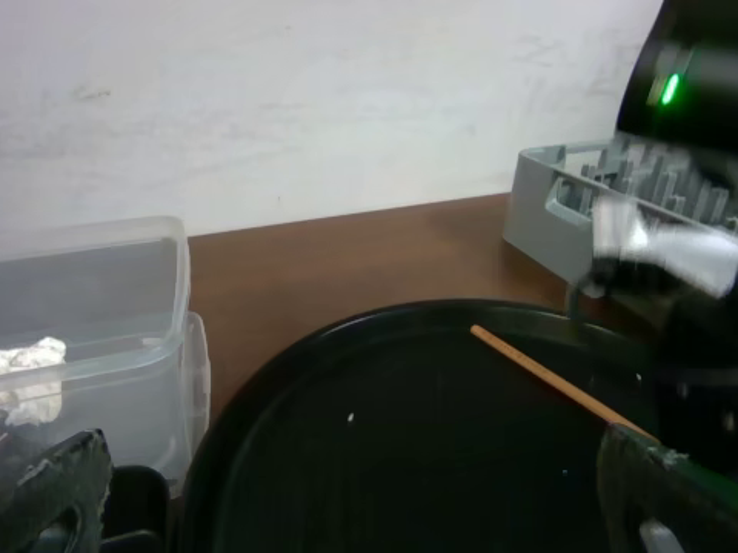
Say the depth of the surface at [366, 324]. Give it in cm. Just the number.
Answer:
40.4
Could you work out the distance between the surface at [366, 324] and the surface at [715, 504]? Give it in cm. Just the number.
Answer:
34.1
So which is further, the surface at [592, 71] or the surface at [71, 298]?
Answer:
surface at [592, 71]
